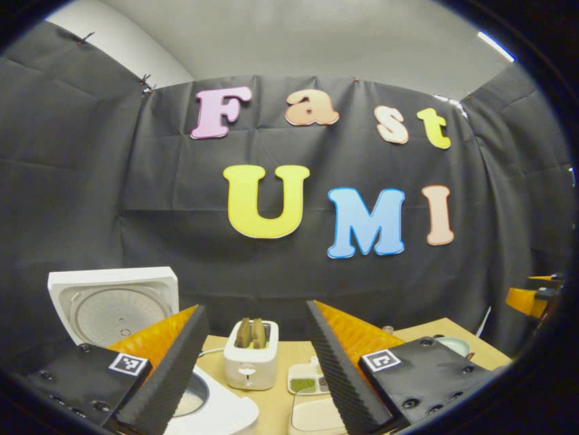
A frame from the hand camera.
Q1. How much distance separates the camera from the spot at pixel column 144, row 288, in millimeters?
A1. 309 mm

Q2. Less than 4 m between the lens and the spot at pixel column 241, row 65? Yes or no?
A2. yes

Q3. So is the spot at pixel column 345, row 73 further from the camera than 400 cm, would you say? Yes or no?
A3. no

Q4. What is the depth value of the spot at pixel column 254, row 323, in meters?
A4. 0.535 m

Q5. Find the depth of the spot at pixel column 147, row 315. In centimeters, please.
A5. 32.4 cm

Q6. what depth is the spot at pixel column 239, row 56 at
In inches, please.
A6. 63.3 in

